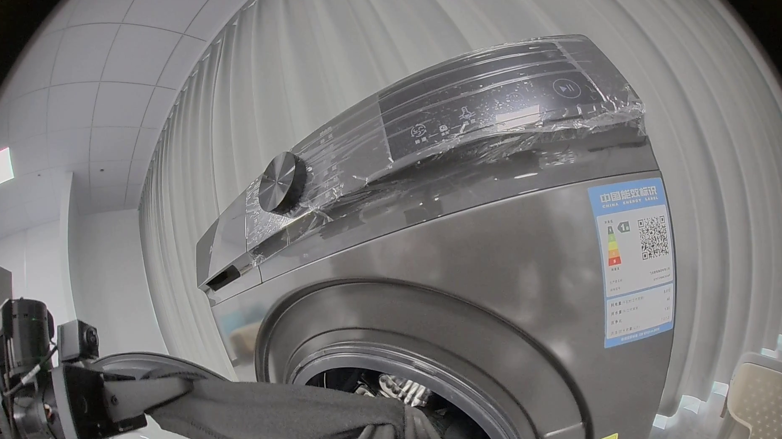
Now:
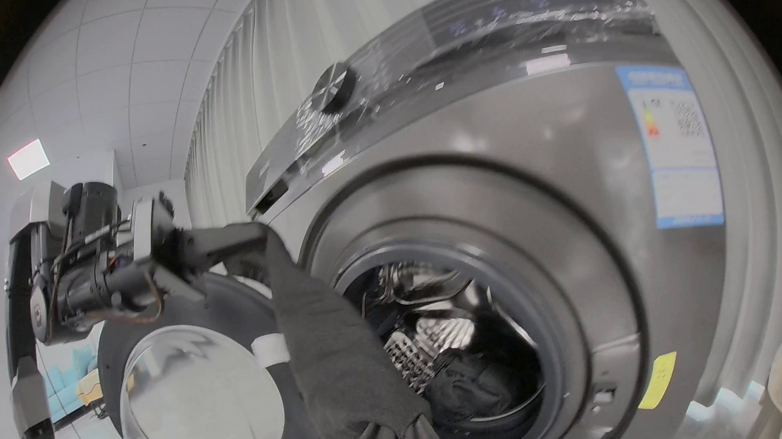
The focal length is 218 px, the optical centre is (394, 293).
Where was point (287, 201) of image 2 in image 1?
[239, 288]
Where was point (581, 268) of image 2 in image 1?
[528, 379]
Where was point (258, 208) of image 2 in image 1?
[210, 285]
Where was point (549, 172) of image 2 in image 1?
[500, 303]
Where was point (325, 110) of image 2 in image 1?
[273, 210]
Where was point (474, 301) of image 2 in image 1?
hidden
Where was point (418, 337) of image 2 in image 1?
[382, 395]
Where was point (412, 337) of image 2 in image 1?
[376, 394]
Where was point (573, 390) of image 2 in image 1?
out of view
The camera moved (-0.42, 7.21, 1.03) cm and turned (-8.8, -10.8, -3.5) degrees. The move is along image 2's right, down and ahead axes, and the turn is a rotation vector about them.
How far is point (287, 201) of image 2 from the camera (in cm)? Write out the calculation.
Match in image 1: (239, 288)
Lens distortion: too large to triangulate
Estimated depth ~ 27.8 cm
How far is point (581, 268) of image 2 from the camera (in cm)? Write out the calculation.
Match in image 1: (528, 379)
Lens distortion: too large to triangulate
Estimated depth ~ 12.7 cm
